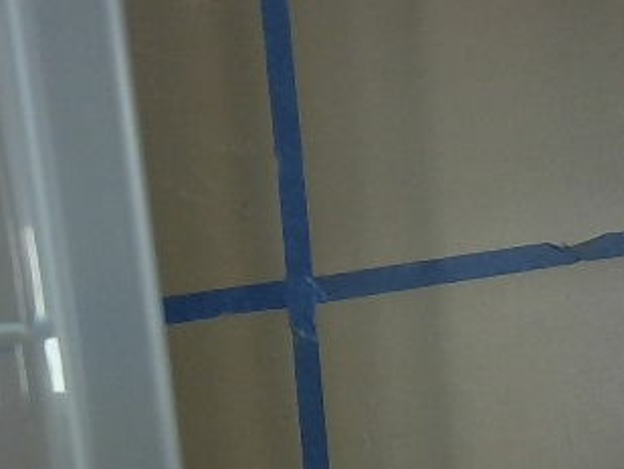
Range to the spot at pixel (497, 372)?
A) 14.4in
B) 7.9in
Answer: A
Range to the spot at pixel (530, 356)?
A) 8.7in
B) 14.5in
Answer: B
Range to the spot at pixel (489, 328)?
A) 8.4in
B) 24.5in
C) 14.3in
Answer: C
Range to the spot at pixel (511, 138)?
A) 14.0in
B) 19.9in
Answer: A
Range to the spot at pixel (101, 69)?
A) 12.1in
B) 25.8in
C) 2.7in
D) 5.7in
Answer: A
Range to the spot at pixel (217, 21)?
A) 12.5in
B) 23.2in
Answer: A
